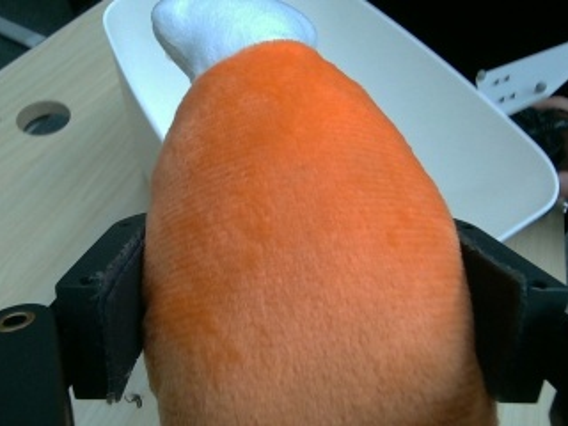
Operator: Please compare the point at (338, 18) and the point at (347, 205) and say which is nearer to the camera.
Robot: The point at (347, 205) is the nearer one.
Operator: With the point at (126, 160) as zero, what's the depth of the point at (561, 235) (centimeters)?
Robot: Just about 5.4cm.
Operator: How far are the point at (338, 18) and the point at (561, 235) from each other (centimeters)?
Robot: Somewhere around 30.9cm.
Operator: does the point at (320, 146) sit further than 4cm away from the lens
Robot: yep
